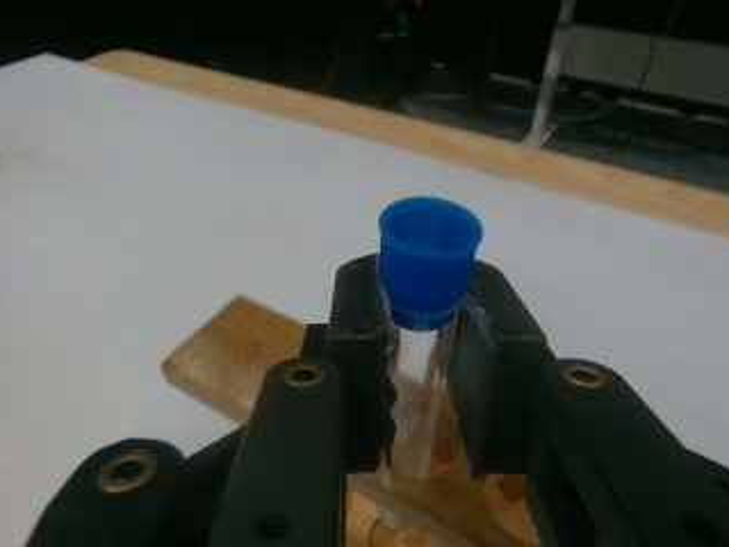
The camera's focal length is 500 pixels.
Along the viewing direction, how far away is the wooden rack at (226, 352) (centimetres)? It's about 14.8 cm away.
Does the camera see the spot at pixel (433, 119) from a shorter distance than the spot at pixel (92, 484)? No
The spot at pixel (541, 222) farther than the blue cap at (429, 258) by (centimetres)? That's about 27.3 cm.
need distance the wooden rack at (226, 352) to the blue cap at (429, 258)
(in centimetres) Straight line: 9.9 cm.
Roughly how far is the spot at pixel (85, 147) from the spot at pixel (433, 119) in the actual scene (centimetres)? Around 159.7 cm.
